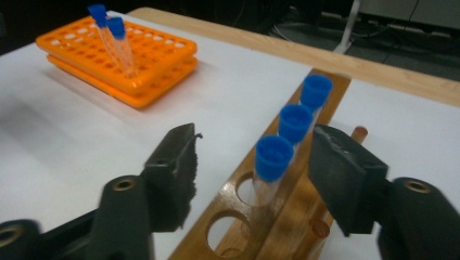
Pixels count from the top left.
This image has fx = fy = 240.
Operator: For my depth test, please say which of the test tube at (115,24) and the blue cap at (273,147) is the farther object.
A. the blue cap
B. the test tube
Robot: B
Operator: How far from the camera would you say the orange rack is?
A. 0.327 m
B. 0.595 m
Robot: A
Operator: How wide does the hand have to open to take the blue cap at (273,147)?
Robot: 0.015 m
